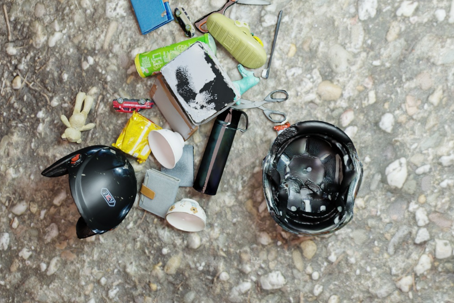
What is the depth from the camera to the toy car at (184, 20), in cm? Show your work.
Edges: (176, 7), (193, 36)
Actual size across the line of sight ≈ 9.2 cm
Size in pixels = √((193 − 176)² + (36 − 7)²) = 34 px
Focal length ≈ 410 px
Depth = focal length × actual size / size in pixels = 410 × 9.2 / 34 = 110.9 cm
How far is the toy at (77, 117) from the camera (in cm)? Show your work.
Edges: (93, 98), (62, 138)
Actual size across the line of sight ≈ 15.4 cm
Size in pixels = √((93 − 62)² + (138 − 98)²) = 51 px
Depth = focal length × actual size / size in pixels = 410 × 15.4 / 51 = 123.8 cm
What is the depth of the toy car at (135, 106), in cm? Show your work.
Edges: (112, 104), (153, 106)
Actual size across the line of sight ≈ 11.7 cm
Size in pixels = √((153 − 112)² + (106 − 104)²) = 41 px
Depth = focal length × actual size / size in pixels = 410 × 11.7 / 41 = 117.0 cm
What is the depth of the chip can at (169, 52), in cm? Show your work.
Edges: (135, 67), (215, 43)
Actual size across the line of sight ≈ 22.9 cm
Size in pixels = √((215 − 135)² + (67 − 43)²) = 84 px
Depth = focal length × actual size / size in pixels = 410 × 22.9 / 84 = 111.8 cm
